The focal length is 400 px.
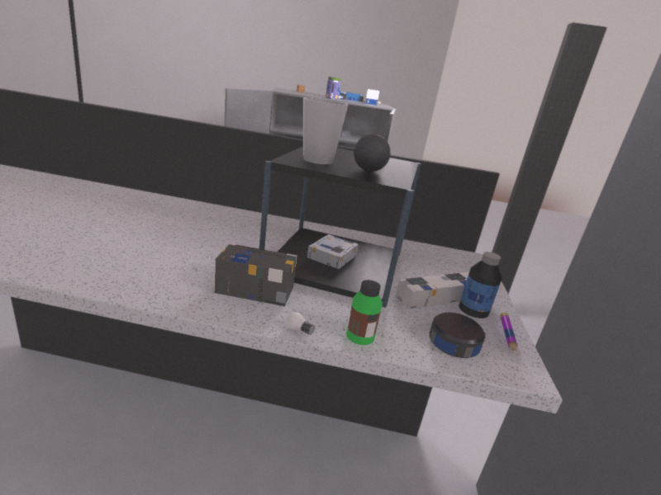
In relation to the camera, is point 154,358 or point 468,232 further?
point 154,358

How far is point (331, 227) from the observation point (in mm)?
1083

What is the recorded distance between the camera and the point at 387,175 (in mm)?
736

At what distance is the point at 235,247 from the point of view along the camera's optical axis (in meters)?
0.732

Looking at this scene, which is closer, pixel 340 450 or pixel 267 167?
pixel 267 167

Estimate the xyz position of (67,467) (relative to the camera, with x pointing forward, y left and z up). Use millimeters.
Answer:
(1251, 817, -683)

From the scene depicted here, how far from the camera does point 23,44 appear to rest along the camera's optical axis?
81.14 inches

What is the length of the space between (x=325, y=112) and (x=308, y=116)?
34mm

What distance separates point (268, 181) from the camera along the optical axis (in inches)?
28.13

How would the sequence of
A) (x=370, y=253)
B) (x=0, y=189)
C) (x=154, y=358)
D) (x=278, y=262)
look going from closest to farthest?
1. (x=278, y=262)
2. (x=370, y=253)
3. (x=0, y=189)
4. (x=154, y=358)

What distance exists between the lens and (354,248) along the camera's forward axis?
88.2 centimetres

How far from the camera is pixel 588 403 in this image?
2.821ft

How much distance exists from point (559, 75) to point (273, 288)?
1.972 meters

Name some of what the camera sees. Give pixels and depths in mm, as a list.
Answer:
- can (457, 335): 633 mm
- box (431, 289): 756 mm
- marker (509, 332): 702 mm
- ball (372, 153): 700 mm

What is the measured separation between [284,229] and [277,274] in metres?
0.355

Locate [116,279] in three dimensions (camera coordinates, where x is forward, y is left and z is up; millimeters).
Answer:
(707, 376, -56)

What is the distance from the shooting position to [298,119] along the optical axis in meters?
2.593

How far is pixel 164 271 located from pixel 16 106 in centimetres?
98.0
